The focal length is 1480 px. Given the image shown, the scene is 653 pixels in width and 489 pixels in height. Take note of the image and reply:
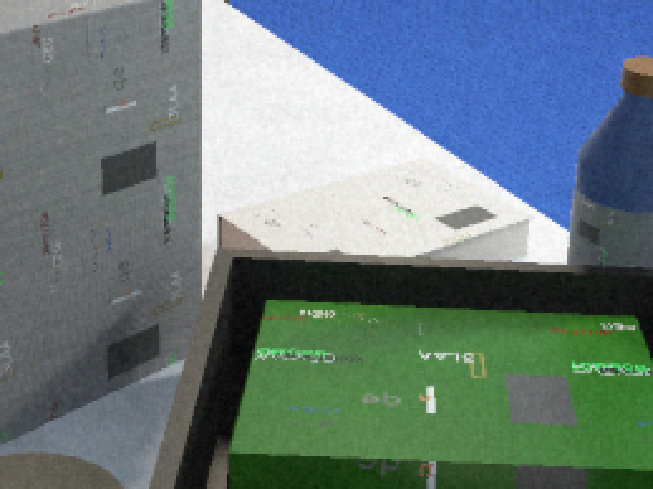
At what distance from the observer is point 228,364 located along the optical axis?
32.16 inches

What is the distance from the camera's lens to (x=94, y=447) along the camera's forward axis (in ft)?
2.561

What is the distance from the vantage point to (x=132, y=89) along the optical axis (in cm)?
76.0

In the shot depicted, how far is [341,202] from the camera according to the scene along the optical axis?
0.986 metres

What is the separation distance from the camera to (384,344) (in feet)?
2.454

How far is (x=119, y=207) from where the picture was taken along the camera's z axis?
78.2 centimetres

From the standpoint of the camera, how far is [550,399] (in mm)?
693

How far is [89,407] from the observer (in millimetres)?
814

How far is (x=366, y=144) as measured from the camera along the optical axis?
1148 mm
